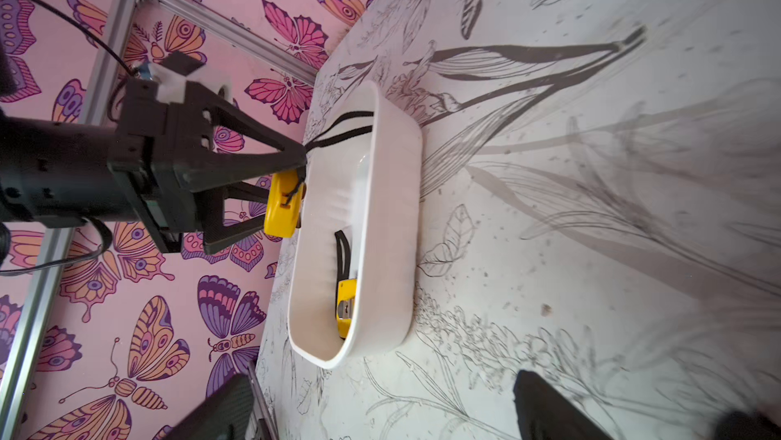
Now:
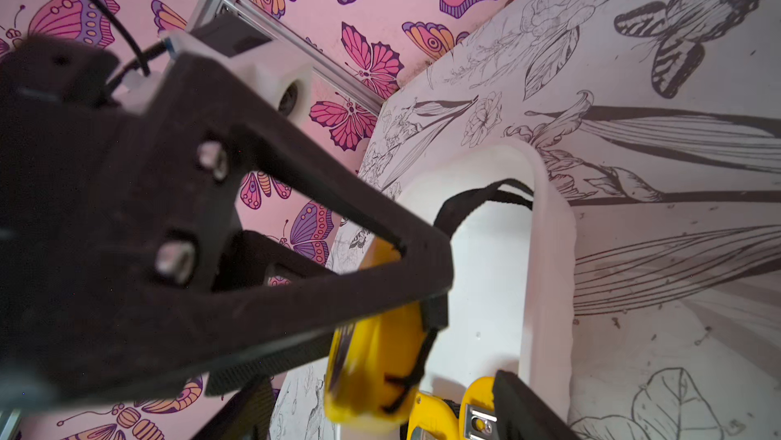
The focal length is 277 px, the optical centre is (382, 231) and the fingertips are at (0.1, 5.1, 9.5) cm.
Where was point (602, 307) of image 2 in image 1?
[434, 185]
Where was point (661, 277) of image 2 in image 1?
[458, 156]
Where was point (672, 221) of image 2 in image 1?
[463, 120]
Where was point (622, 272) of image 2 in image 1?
[443, 160]
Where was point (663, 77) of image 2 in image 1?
[465, 24]
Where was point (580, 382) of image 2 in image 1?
[424, 234]
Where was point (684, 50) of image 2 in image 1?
[474, 4]
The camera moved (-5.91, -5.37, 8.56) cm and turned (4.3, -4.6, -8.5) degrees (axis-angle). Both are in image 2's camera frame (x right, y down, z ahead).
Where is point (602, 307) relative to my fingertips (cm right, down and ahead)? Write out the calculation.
Same point in image 1: (434, 185)
Lens distortion: small
With the camera's turn undone = (434, 185) rotated by (-4.3, 4.6, 8.5) degrees = (462, 215)
Shift in x = 462 - 602 = -140 px
Pixels from centre = 462 - 382 = 80 px
Depth = (focal length · move right - pixels from centre · move ahead) / shift = (277 · (-5.91) - 80 · 8.56) / (-140) = (-1637.07 - 684.8) / (-140) = -2321.87 / (-140) = 16.6 cm
Right of the camera ≈ 13.2 cm
Down from the camera ≈ 4.3 cm
Offset = (right, down, depth) - fingertips = (13.2, 4.3, 16.6) - (0.1, 5.1, 9.5) = (13.1, -0.8, 7.1) cm
Would closing now pinch that exact spot? no
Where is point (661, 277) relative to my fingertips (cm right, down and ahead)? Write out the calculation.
Same point in image 1: (458, 156)
Lens distortion: small
With the camera's turn undone = (458, 156) rotated by (-4.3, 4.6, 8.5) degrees = (490, 190)
Shift in x = 490 - 661 = -171 px
Pixels from centre = 490 - 382 = 108 px
Depth = (focal length · move right - pixels from centre · move ahead) / shift = (277 · (-5.91) - 108 · 8.56) / (-171) = (-1637.07 - 924.48) / (-171) = -2561.55 / (-171) = 15.0 cm
Right of the camera ≈ 15.2 cm
Down from the camera ≈ 2.3 cm
Offset = (right, down, depth) - fingertips = (15.2, 2.3, 15.0) - (0.1, 5.1, 9.5) = (15.1, -2.8, 5.5) cm
Would closing now pinch that exact spot? no
